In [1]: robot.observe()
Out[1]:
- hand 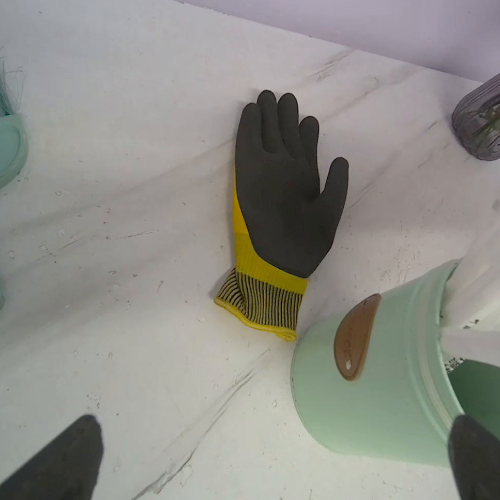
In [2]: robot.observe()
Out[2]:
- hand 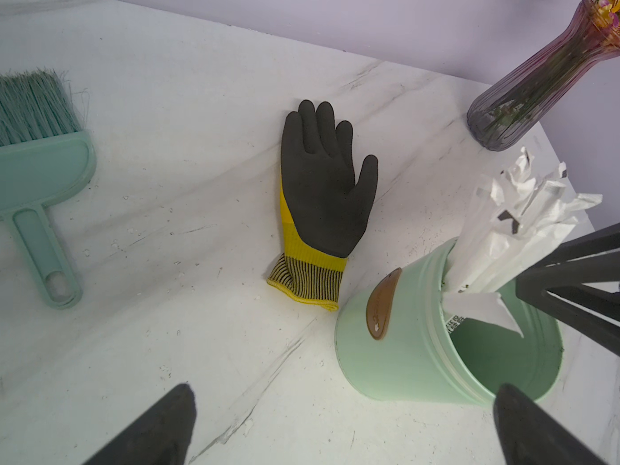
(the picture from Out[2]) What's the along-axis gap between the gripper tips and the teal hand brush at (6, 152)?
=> Approx. 0.171 meters.
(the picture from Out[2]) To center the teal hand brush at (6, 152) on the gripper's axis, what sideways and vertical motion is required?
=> 0.265 meters to the left and 0.034 meters up to line up with the teal hand brush at (6, 152).
